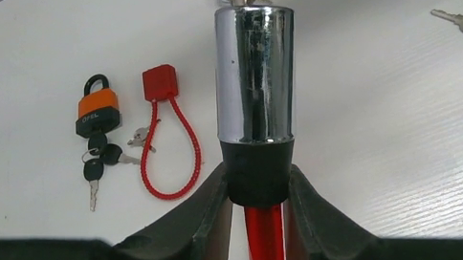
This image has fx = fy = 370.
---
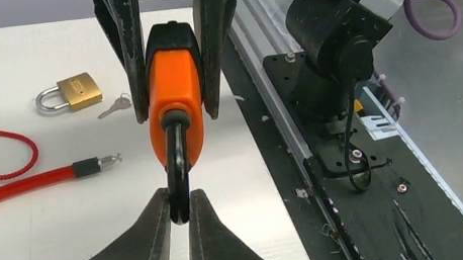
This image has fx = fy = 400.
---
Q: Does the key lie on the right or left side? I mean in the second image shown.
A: left
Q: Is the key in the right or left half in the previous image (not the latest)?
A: left
